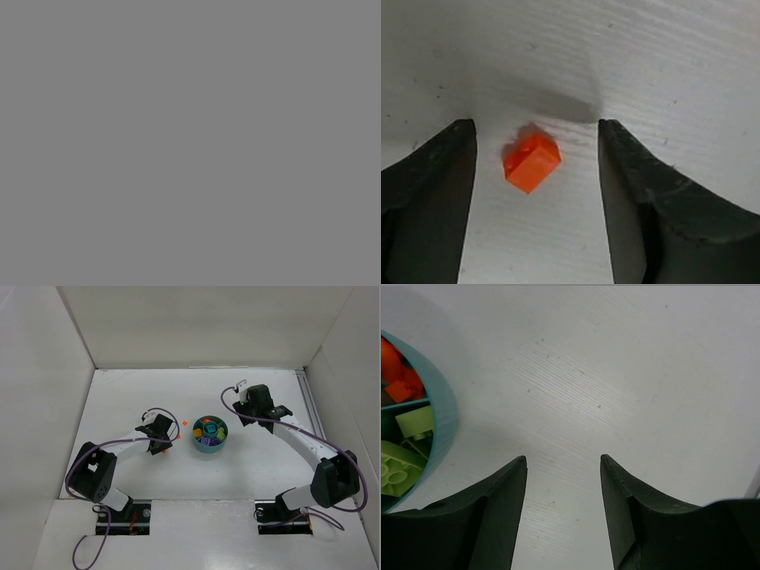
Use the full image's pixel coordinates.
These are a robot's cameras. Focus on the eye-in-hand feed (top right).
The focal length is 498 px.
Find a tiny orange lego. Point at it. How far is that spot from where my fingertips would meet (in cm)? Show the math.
Where the fingertips would meet: pixel (533, 129), depth ≈ 14.9 cm
Tiny orange lego: pixel (531, 160), depth ≈ 15.1 cm
Forward = object depth − fingertip depth = 15.1 − 14.9 = 0.2 cm
Right of the fingertips ≈ -0.1 cm
Down from the fingertips ≈ 0.9 cm
Total distance = √(forward² + right² + down²) = √(0.2² + (-0.1)² + 0.9²) = 0.9 cm
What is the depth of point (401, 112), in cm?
14.5
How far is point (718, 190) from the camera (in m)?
0.175
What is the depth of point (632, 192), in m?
0.088
